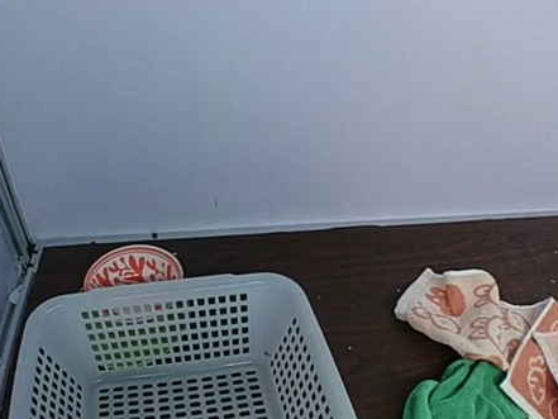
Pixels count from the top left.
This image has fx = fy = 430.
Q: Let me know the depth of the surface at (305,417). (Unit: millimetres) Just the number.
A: 341
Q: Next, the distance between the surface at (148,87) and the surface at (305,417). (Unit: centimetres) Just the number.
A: 41.5
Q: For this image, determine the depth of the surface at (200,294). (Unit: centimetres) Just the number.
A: 39.2
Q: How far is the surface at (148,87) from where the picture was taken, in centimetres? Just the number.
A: 50.2
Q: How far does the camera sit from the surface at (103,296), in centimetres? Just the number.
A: 37.2
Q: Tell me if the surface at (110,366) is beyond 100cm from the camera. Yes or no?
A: no
